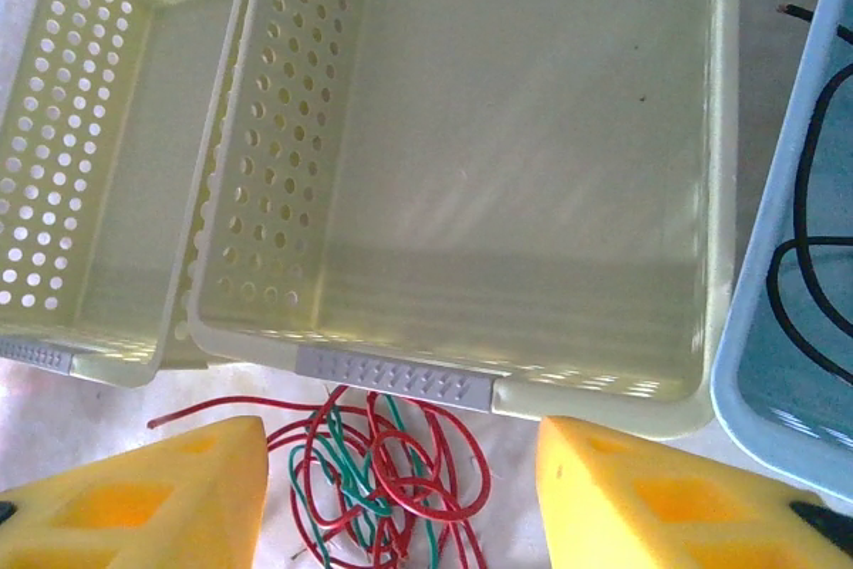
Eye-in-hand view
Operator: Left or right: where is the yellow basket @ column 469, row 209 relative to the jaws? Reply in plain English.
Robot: The yellow basket @ column 469, row 209 is positioned to the gripper's right.
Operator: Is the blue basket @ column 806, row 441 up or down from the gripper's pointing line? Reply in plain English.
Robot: In the end effector's frame, the vertical direction toward the blue basket @ column 806, row 441 is down.
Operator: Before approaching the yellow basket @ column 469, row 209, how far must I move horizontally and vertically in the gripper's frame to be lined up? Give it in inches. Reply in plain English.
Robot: The alignment correction needed for the yellow basket @ column 469, row 209 in the gripper's own frame is 1.4 inches to the right and 1.6 inches down.
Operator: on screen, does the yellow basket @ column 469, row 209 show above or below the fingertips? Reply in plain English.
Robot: In the image, the yellow basket @ column 469, row 209 is above the fingertips.
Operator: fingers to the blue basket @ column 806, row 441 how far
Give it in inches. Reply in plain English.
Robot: Right now, the blue basket @ column 806, row 441 is 4.4 inches from the gripper tips.
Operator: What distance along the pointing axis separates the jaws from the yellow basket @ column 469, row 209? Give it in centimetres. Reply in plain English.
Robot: The remaining forward travel before the fingers are even with the yellow basket @ column 469, row 209 is 19.3 centimetres.
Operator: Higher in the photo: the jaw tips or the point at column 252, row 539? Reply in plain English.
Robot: The jaw tips are higher in the photo.
